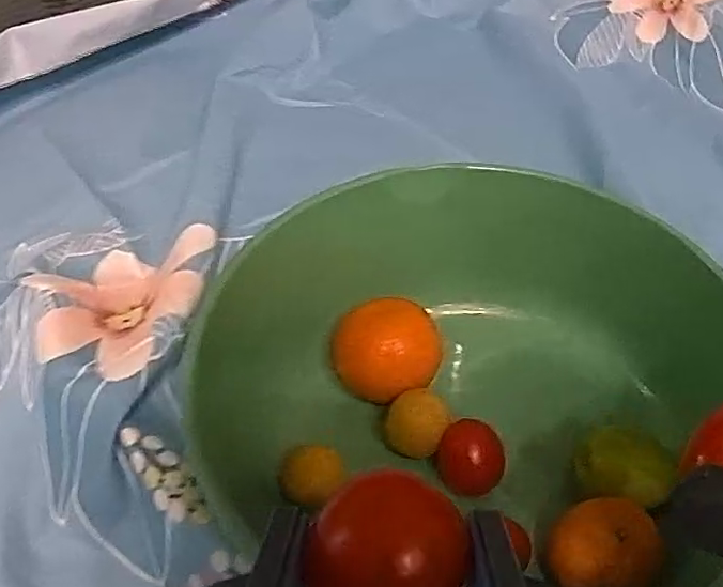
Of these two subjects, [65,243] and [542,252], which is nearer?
[542,252]

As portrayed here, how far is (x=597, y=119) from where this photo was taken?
47.5 cm

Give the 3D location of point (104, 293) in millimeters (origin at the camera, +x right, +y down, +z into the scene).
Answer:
(-129, -2, 311)

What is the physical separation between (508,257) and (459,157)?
5.49 inches

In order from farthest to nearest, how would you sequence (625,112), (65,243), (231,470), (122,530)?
(625,112) > (65,243) > (122,530) > (231,470)

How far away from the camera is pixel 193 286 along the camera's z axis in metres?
0.293

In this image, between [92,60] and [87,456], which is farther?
[92,60]

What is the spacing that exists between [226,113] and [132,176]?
0.072 m

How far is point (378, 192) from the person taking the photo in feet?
0.900

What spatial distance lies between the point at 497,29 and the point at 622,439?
1.516 ft

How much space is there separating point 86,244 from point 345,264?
0.524 feet

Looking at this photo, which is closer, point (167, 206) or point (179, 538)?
point (179, 538)

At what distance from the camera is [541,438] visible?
0.265 m

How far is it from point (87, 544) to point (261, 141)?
279 mm

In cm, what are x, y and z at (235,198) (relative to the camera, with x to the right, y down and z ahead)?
(-7.4, -5.7, 38.0)

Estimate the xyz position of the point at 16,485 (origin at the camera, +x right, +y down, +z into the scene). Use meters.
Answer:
(-0.152, 0.080, 0.249)

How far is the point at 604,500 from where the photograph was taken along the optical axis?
0.213 meters

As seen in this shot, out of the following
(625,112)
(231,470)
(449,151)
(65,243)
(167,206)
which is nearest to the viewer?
(231,470)

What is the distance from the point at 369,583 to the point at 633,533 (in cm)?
14.2

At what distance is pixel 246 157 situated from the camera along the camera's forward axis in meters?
0.409

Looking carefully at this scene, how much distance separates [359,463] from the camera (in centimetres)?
25.8

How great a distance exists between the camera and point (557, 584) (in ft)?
0.673

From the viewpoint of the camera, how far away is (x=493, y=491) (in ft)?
0.818
